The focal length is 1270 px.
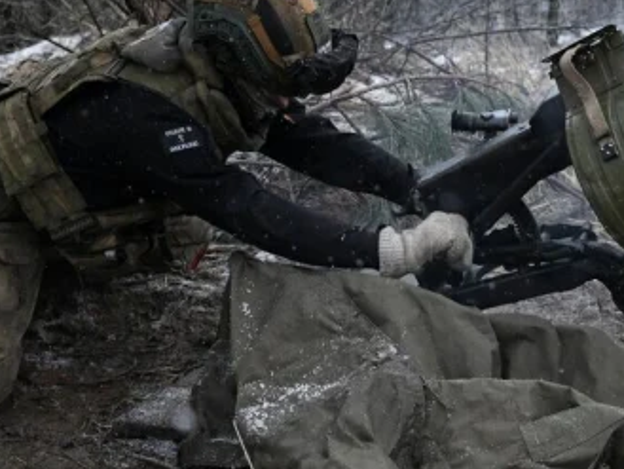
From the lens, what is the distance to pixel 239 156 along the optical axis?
564cm

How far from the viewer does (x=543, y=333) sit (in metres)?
3.41

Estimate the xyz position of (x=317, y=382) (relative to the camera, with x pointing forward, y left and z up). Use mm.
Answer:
(3173, -15, -368)

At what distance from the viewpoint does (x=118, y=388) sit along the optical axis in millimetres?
4237

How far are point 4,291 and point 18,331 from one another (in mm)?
133

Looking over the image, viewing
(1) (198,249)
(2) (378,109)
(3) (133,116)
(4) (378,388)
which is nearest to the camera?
(4) (378,388)

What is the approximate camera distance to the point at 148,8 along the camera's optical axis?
241 inches

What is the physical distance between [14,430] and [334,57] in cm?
147

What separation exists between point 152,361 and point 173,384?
23 centimetres

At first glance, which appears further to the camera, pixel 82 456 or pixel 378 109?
pixel 378 109

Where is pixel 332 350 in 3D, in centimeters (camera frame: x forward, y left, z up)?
(326, -5, -30)

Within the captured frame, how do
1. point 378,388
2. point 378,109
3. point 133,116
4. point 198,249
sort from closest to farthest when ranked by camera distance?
point 378,388 < point 133,116 < point 198,249 < point 378,109

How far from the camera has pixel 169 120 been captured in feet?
11.8

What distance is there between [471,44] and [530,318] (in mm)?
4021

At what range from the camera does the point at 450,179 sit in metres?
3.83

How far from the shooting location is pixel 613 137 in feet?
11.2

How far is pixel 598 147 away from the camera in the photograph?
343 cm

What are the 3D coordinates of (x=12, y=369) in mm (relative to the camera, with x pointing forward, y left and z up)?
(3997, 916, -413)

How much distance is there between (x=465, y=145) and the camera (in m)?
5.94

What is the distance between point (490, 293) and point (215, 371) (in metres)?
0.92

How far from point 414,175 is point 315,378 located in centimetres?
121

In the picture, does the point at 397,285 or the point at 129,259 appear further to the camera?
the point at 129,259
